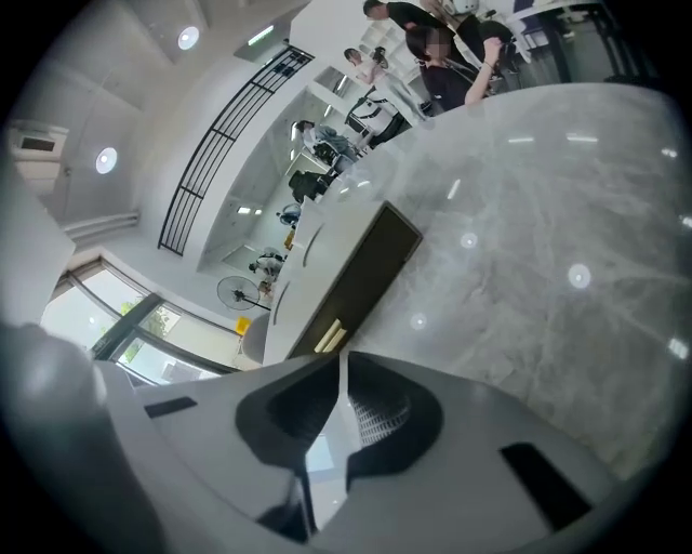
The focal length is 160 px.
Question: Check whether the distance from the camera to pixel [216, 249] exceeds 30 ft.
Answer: no

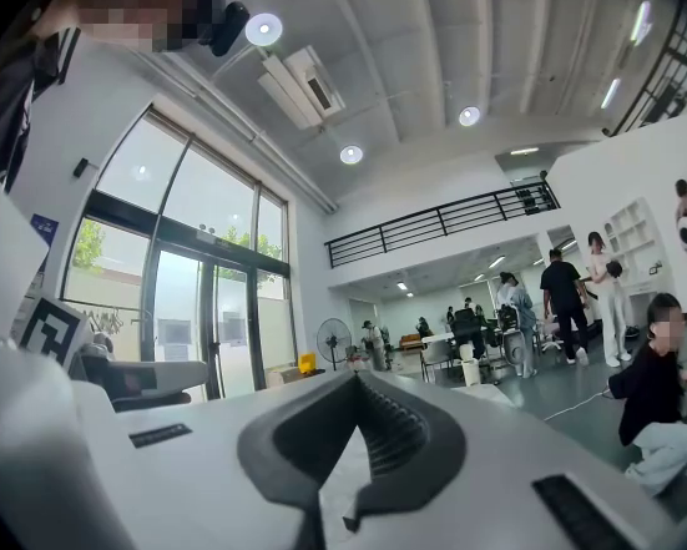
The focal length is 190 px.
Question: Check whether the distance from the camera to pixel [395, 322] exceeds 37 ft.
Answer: no

